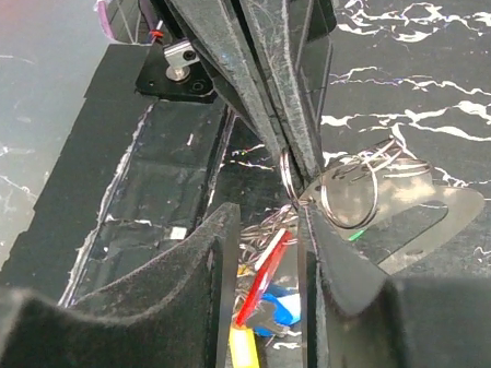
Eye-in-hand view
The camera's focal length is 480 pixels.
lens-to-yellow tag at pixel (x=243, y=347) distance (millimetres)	272
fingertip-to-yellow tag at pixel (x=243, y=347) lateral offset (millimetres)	left: 19
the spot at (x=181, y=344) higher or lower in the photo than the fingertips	lower
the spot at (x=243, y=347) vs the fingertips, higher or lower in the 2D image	lower
